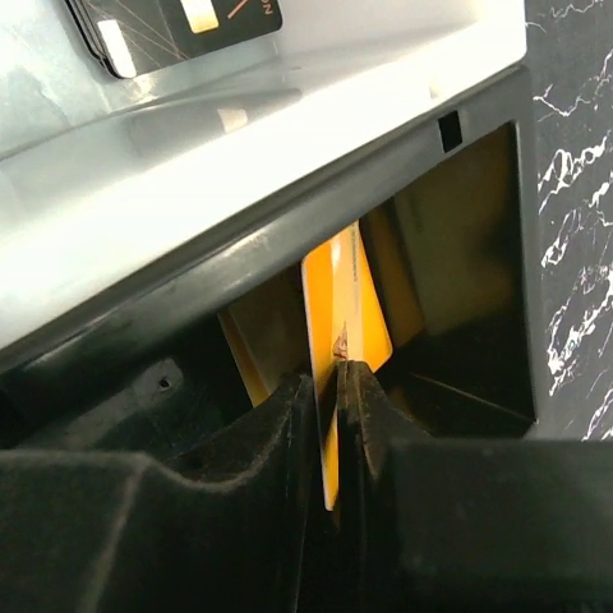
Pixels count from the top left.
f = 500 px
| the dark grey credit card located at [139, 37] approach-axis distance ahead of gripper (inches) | 1.9 |
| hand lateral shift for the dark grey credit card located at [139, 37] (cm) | left 4.4 |
